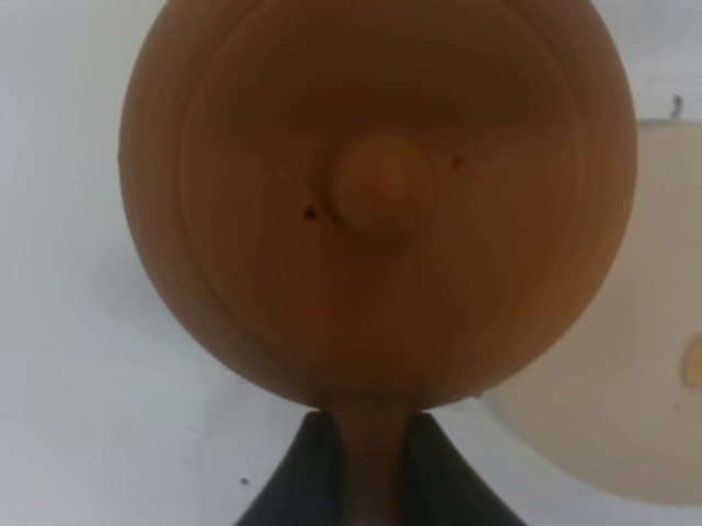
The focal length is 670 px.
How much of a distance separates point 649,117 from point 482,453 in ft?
0.404

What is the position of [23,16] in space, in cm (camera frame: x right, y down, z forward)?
(-11.3, -8.4, 23.2)

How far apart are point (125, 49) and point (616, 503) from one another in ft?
0.732

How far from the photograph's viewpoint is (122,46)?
22.5 cm

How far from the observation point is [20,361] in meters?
0.267

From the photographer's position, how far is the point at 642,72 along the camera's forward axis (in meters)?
0.185

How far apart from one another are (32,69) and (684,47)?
210 millimetres

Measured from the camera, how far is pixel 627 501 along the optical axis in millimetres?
223

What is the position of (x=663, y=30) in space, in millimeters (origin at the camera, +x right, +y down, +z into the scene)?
(84, -62, 181)

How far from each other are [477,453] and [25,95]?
0.205 meters

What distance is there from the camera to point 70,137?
241 millimetres

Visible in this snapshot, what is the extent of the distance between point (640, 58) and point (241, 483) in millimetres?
203

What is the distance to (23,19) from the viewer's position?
0.763 feet

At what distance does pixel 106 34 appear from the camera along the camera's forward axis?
22.6 cm

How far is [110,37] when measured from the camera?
0.226 metres

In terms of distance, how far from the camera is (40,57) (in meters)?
0.236

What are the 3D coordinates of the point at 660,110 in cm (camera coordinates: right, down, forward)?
(8.6, -4.1, 18.6)
